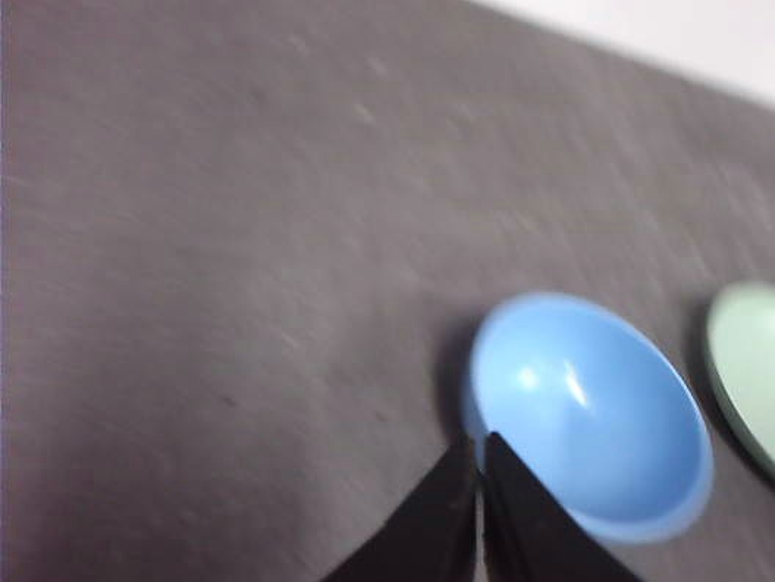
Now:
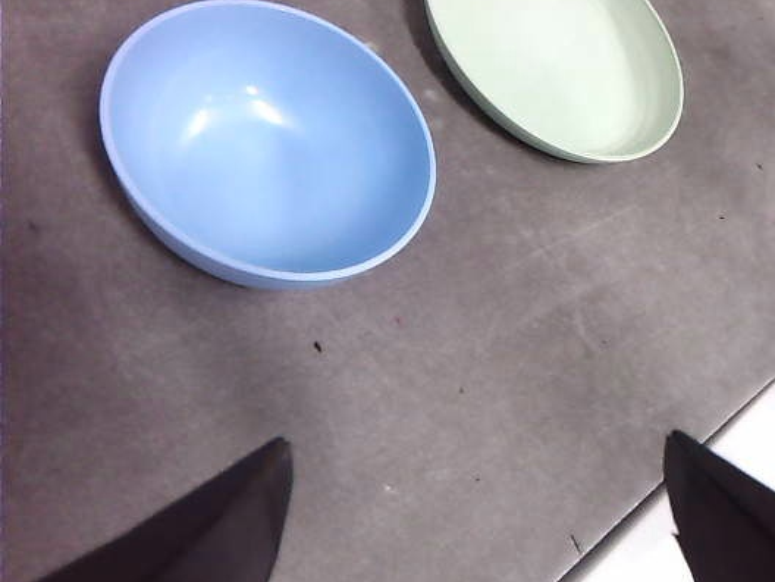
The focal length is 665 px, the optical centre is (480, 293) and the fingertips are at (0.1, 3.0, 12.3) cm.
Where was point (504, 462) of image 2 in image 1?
out of view
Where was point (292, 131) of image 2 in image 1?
[591, 414]
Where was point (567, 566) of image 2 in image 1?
out of view
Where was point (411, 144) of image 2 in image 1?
[686, 446]
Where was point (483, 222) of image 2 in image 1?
[724, 542]
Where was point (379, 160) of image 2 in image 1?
[653, 454]
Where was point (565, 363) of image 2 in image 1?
out of view
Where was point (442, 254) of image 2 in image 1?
[682, 560]
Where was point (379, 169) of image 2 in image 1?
[651, 461]
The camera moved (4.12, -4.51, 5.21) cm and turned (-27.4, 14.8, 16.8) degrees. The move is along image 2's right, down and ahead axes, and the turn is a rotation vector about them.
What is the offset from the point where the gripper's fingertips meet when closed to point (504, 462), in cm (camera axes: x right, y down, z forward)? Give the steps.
Same point in image 1: out of view, so can't triangulate
Estimated depth ≈ 33.1 cm
Right of the camera = (x - centre x) × depth / focal length = (504 - 480) × 33.1 / 665 = 1.2 cm
Down from the camera = (y - centre y) × depth / focal length = (462 - 293) × 33.1 / 665 = 8.4 cm
From the fingertips = (right, down, depth) - fingertips = (1.2, 8.4, 33.1) - (0.1, 3.0, 12.3) = (1.1, 5.4, 20.8) cm
If I closed now, would that point be between the fingertips? no
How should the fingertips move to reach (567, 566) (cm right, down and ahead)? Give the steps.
Same point in image 1: out of view, so can't triangulate
Estimated depth ≈ 32.5 cm
Right of the camera = (x - centre x) × depth / focal length = (567 - 480) × 32.5 / 665 = 4.3 cm
Down from the camera = (y - centre y) × depth / focal length = (566 - 293) × 32.5 / 665 = 13.3 cm
From the fingertips = (right, down, depth) - fingertips = (4.3, 13.3, 32.5) - (0.1, 3.0, 12.3) = (4.2, 10.3, 20.2) cm
If I closed now, would that point be between the fingertips? no
